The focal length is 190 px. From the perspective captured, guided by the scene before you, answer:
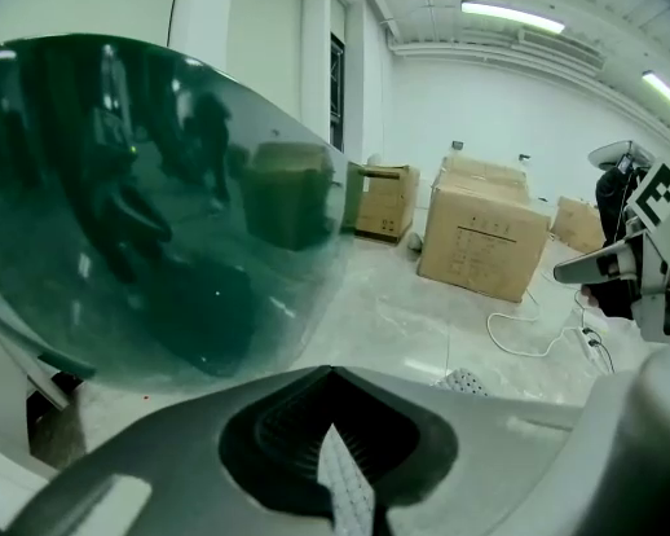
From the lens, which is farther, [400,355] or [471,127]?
[471,127]

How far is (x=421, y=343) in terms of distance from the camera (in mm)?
617

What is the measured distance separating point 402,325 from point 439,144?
2.72 metres

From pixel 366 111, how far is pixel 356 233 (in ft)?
4.53

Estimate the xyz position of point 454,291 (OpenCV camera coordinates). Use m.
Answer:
(0.587, 0.117, 0.877)

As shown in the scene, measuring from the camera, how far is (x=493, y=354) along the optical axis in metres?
0.55

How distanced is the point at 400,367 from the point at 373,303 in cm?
30.3

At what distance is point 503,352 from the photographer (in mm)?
551

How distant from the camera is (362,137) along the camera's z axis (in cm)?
176.6

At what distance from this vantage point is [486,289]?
834mm

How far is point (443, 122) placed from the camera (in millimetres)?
2094

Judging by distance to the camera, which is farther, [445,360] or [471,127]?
[471,127]

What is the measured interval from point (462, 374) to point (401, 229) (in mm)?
1004

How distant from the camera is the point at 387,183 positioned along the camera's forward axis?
116.3cm

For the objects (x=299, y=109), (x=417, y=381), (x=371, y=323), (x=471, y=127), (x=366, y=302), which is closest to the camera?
(x=417, y=381)

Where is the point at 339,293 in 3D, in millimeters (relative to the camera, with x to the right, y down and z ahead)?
(20, 112, 858)

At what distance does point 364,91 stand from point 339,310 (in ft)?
7.00

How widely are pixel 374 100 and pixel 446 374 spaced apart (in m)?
2.56

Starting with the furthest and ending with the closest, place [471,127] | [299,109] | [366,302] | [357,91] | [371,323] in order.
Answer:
[471,127], [357,91], [299,109], [366,302], [371,323]

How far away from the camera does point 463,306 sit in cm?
78.5

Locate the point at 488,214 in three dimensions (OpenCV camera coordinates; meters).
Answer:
(0.652, -0.229, 0.701)

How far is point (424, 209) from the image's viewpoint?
2499 mm

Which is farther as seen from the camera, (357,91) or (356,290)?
(357,91)
